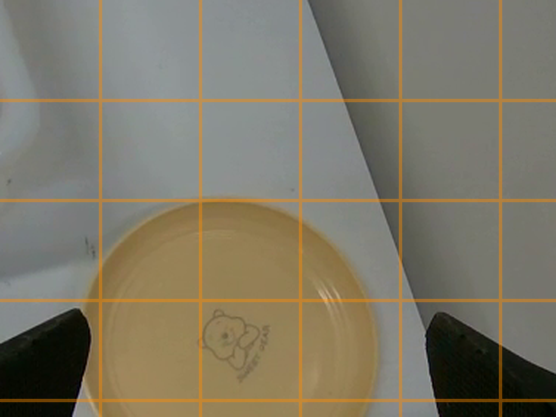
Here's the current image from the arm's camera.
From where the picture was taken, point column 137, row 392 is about 362 mm away.
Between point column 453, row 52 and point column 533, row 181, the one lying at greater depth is point column 453, row 52.
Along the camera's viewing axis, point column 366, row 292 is 436 mm out.
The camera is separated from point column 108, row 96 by 454 mm.
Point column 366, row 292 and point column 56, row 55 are 302 mm apart.
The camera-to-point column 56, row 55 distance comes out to 458 mm.
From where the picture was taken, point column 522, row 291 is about 394 mm away.
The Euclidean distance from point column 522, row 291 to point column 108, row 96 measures 337 mm.
